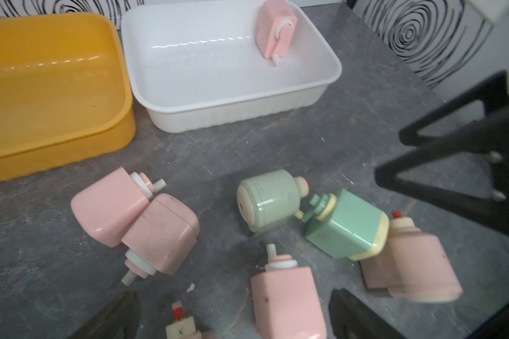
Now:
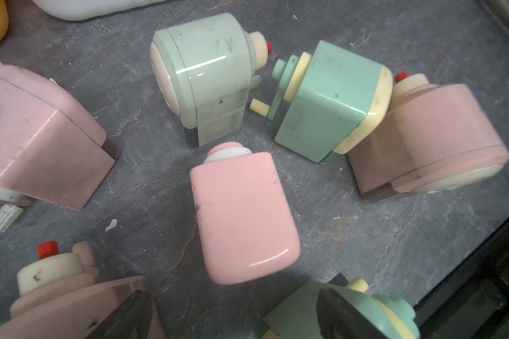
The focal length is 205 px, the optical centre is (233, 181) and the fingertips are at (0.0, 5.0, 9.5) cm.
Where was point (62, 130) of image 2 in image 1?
[189, 235]
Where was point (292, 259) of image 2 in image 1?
out of view
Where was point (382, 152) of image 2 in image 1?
[381, 265]
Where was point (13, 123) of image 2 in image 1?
[170, 234]
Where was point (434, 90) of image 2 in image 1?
[416, 236]
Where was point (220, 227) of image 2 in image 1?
[280, 316]
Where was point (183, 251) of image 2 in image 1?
[237, 315]
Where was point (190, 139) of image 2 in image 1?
[248, 232]
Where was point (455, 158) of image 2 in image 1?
[427, 286]
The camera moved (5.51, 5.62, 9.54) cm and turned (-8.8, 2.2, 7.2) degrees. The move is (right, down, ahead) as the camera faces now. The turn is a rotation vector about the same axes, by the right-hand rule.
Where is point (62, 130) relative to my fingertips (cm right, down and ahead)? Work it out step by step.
Same point in image 1: (189, 235)
Lens distortion: small
Corrected for the turn = (189, 235) rotated by (8.8, -2.2, -7.2) degrees = (187, 208)
Parallax in x = 187 - 62 = 125 px
Pixels from centre = 187 - 233 = -46 px
Depth = (focal length * move right - pixels from centre * move ahead) / parallax = (205 * 5.51 - (-46) * 9.54) / 125 = (1129.55 - (-438.84)) / 125 = 1568.39 / 125 = 12.5 cm
Right of the camera ≈ -10.5 cm
Down from the camera ≈ -3.0 cm
Offset = (right, down, depth) - fingertips = (-10.5, -3.0, 12.5) - (0.0, 5.0, 9.5) = (-10.5, -8.0, 3.0) cm
Would closing now pinch that exact spot? no
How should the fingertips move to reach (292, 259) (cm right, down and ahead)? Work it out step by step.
Same point in image 1: out of view, so can't triangulate
Estimated depth ≈ 10.8 cm
Right of the camera ≈ 3.1 cm
Down from the camera ≈ 3.8 cm
Offset = (right, down, depth) - fingertips = (3.1, 3.8, 10.8) - (0.0, 5.0, 9.5) = (3.1, -1.2, 1.3) cm
Would closing now pinch that exact spot? no
